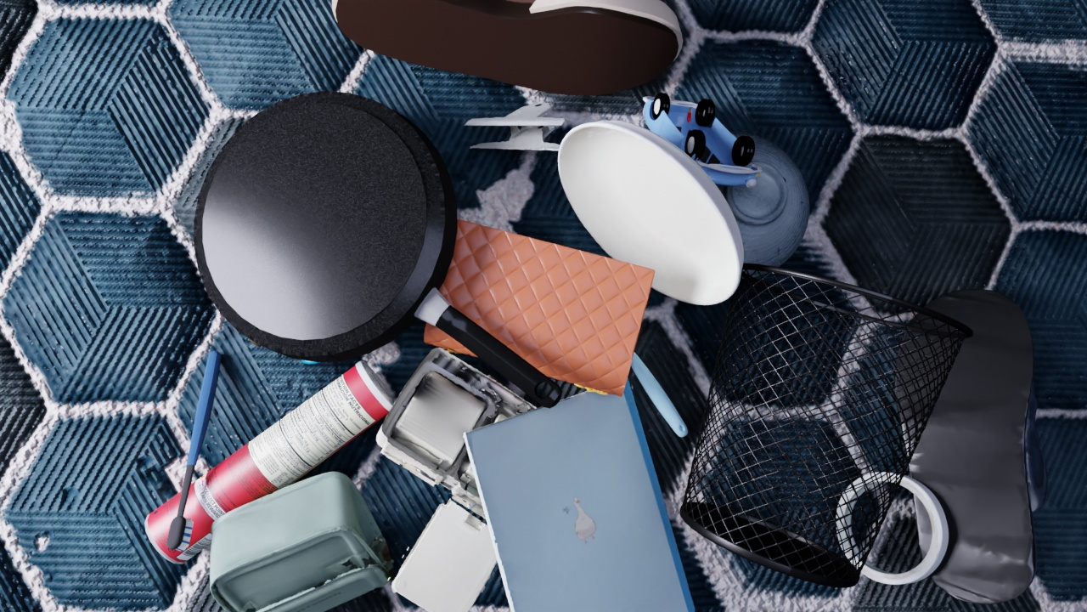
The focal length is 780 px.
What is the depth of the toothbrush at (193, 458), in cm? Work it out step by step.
Edge pixels: (217, 352), (172, 549)
Physical size across the view: about 16.5 cm
Apparent size = sqrt((217 - 172)^2 + (549 - 352)^2) = 202 px
Depth = focal length * physical size / apparent size = 780 * 16.5 / 202 = 63.7 cm
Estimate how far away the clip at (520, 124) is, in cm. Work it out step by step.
Edge pixels: (466, 122), (563, 124)
Physical size across the view: about 8.4 cm
Apparent size = sqrt((563 - 466)^2 + (124 - 122)^2) = 97 px
Depth = focal length * physical size / apparent size = 780 * 8.4 / 97 = 67.5 cm
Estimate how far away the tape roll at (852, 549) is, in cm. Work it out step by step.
Edge pixels: (836, 528), (949, 528)
Physical size across the view: about 9.6 cm
Apparent size = 949 - 836 = 113 px
Depth = focal length * physical size / apparent size = 780 * 9.6 / 113 = 66.3 cm
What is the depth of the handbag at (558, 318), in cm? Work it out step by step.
Edge pixels: (440, 286), (638, 337)
Physical size across the view: about 17.4 cm
Apparent size = sqrt((638 - 440)^2 + (337 - 286)^2) = 204 px
Depth = focal length * physical size / apparent size = 780 * 17.4 / 204 = 66.5 cm
